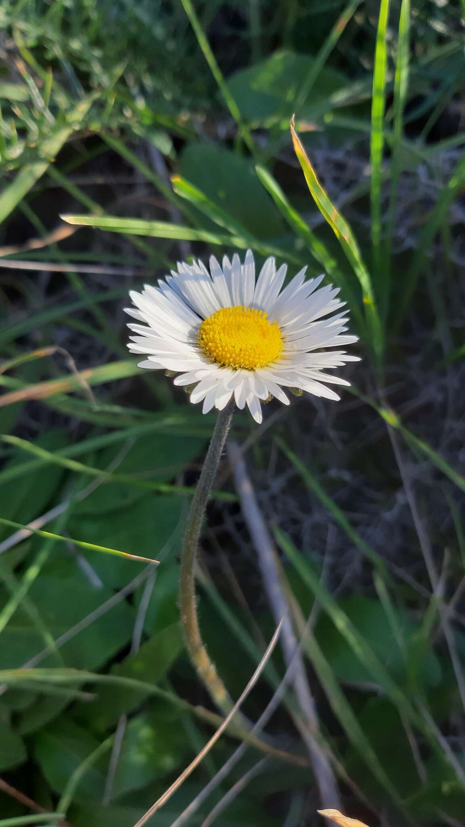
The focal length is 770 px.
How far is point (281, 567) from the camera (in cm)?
10.8
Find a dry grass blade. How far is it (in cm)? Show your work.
Location: (288, 631)
Endpoints: (233, 442), (333, 802)
Apparent span = √((333 - 233)² + (802 - 442)²) = 374 px
Physical span ≈ 5.0 cm
Distance from the camera = focal length · physical span / apparent span = 770 · 5.0 / 374 = 10.3 cm
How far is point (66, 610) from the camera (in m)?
0.098
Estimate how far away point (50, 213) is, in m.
0.139
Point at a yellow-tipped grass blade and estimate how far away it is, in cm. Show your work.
Location: (341, 237)
Endpoints: (290, 120), (381, 351)
Apparent span = √((381 - 290)² + (351 - 120)²) = 248 px
Physical span ≈ 2.9 cm
Distance from the camera = focal length · physical span / apparent span = 770 · 2.9 / 248 = 9.0 cm
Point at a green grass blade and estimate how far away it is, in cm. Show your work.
Location: (176, 233)
Endpoints: (62, 215), (300, 260)
Apparent span = √((300 - 62)² + (260 - 215)²) = 242 px
Physical span ≈ 3.0 cm
Distance from the camera = focal length · physical span / apparent span = 770 · 3.0 / 242 = 9.5 cm
